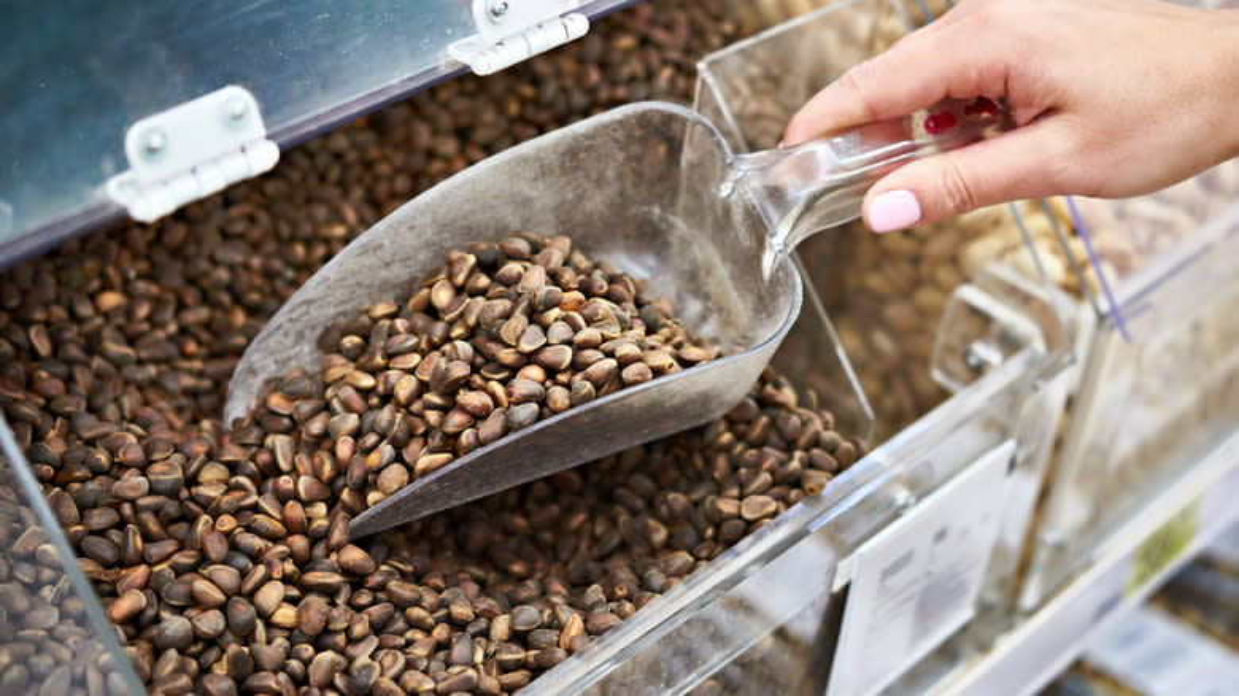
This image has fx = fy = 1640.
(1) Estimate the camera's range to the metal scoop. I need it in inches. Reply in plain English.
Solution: Close to 20.8 in.
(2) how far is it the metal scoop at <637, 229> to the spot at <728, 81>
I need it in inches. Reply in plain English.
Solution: approx 2.6 in
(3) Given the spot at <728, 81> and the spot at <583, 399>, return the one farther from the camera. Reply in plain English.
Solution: My answer is the spot at <728, 81>.
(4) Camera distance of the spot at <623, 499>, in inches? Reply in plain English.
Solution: Maybe 19.8 in.
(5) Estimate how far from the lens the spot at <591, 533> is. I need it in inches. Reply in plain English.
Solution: I'd say 19.8 in.
